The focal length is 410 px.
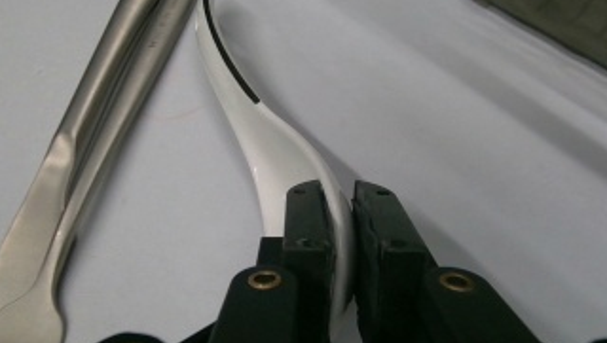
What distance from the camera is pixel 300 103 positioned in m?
0.140

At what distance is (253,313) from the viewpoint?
5.9 centimetres

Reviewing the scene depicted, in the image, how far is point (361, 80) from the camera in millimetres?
141

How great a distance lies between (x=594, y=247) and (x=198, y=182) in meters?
0.113

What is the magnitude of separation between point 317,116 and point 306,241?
2.76 inches

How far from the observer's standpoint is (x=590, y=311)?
3.96 inches

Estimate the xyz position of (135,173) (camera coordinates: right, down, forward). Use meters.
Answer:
(-0.057, 0.001, 0.138)

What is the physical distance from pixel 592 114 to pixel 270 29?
0.361 feet

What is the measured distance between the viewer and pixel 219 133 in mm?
139

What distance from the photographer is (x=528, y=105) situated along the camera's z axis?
0.419 feet

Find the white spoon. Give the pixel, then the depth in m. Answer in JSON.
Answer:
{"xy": [249, 112], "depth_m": 0.107}

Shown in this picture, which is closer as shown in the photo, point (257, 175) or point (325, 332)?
point (325, 332)

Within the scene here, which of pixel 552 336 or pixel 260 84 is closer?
pixel 552 336

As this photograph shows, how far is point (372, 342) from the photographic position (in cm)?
7.2

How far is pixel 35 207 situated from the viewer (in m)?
0.136

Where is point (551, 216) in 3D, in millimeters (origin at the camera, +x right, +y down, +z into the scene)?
(67, 12, 112)

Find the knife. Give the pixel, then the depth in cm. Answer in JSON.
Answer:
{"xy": [105, 67], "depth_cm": 15.6}

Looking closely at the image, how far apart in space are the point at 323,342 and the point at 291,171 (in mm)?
42

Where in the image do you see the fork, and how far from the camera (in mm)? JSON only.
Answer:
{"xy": [8, 336], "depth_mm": 117}
